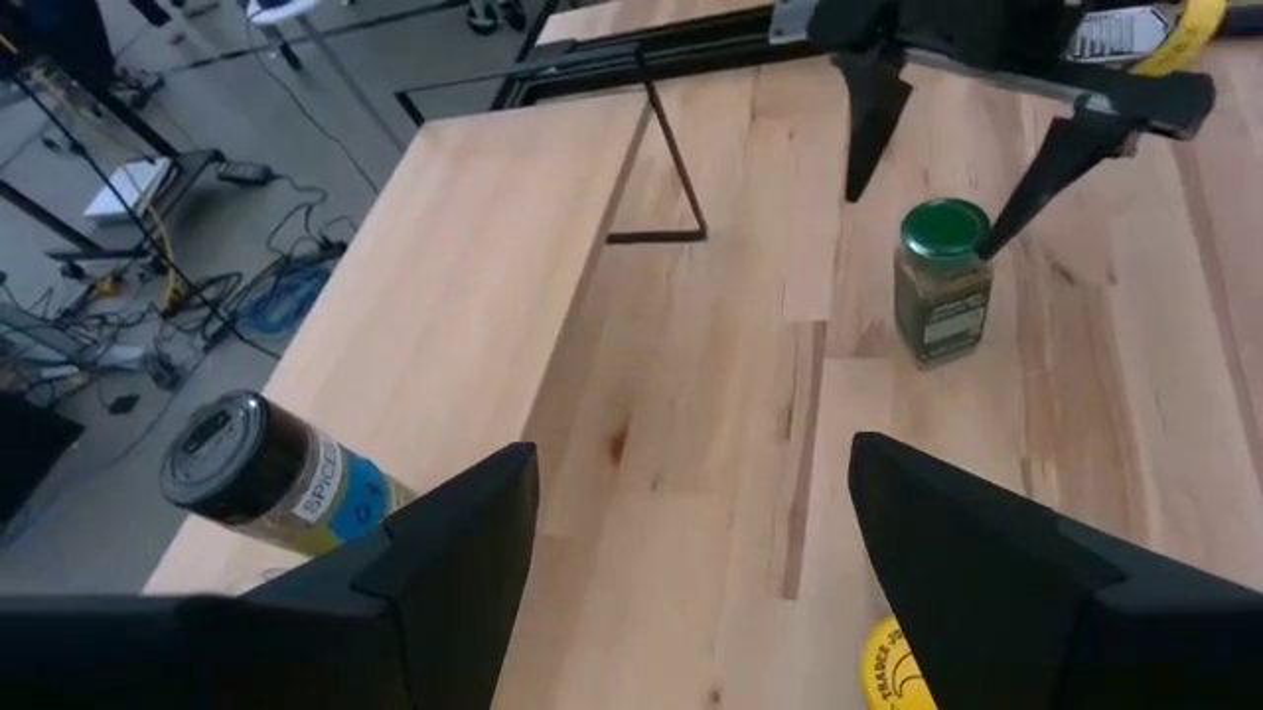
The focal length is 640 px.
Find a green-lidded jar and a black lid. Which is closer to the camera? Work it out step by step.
Green-lidded jar: pixel (940, 269), depth ≈ 34.3 cm
Black lid: pixel (222, 484), depth ≈ 20.7 cm
Compare the depths: 20.7 < 34.3
Closer to the camera: black lid
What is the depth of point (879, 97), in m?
0.35
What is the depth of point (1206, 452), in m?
0.34
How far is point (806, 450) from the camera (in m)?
0.41
